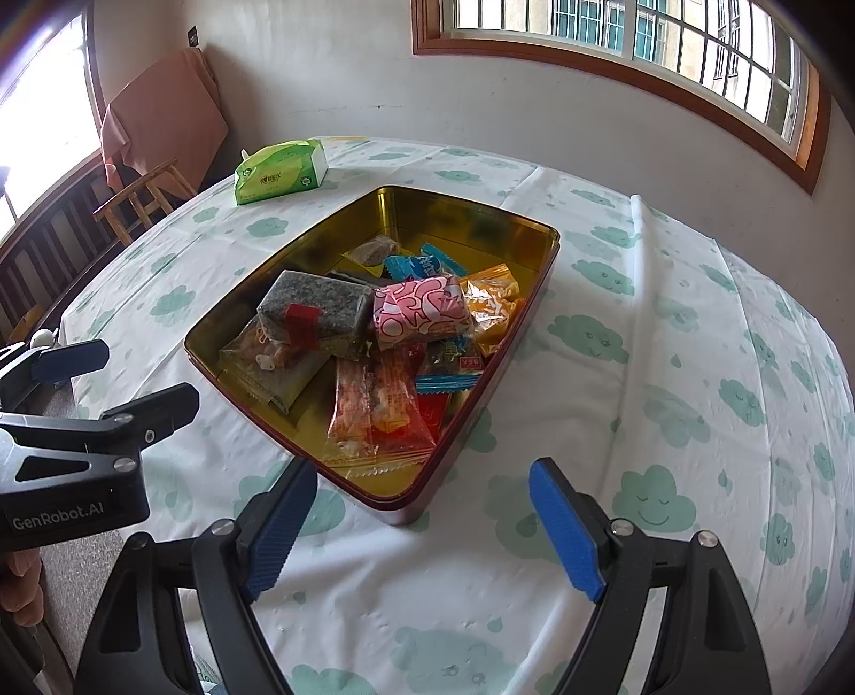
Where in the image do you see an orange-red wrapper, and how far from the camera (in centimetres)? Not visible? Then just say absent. <374, 407>, 16.1 centimetres
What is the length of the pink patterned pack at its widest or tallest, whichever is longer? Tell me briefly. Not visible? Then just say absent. Looks like 4.8 centimetres.
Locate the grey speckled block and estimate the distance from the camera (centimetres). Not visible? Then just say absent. <316, 310>, 16.1 centimetres
